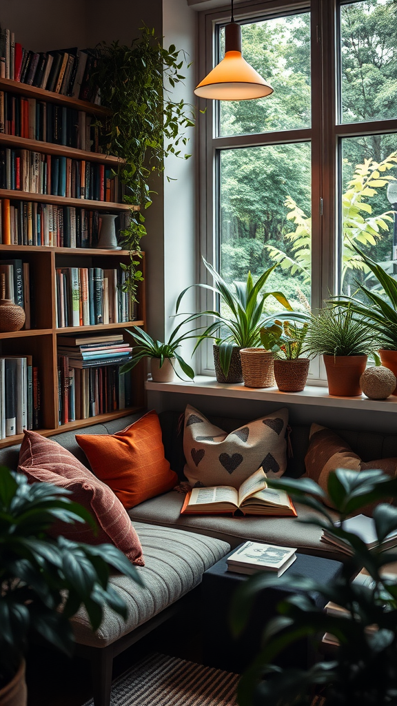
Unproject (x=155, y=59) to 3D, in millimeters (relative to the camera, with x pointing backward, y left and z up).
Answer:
(-3115, 201, 1367)

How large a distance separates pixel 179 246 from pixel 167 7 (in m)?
1.16

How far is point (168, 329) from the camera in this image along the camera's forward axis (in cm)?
349

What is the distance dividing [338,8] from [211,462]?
218 centimetres

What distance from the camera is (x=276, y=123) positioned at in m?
3.33

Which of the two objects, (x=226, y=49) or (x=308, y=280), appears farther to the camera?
(x=308, y=280)

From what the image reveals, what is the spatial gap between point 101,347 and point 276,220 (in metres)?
1.09

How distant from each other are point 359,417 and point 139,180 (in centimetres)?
153

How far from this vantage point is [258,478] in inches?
112

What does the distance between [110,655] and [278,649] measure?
1180 mm

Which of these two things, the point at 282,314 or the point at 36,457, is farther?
the point at 282,314

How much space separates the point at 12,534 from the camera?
111cm

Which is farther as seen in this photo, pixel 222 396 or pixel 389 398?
pixel 222 396

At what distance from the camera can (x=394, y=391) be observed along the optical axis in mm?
2848

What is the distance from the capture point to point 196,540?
8.32ft

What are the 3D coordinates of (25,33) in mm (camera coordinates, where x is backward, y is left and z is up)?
(-3068, 793, 1467)

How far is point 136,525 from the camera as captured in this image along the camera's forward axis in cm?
272

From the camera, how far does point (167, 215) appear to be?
3.40m

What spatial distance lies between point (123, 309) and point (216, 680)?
5.81ft

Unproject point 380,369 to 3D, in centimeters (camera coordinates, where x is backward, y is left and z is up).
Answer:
(-278, -75, -7)

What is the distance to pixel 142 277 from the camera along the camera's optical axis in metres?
3.35
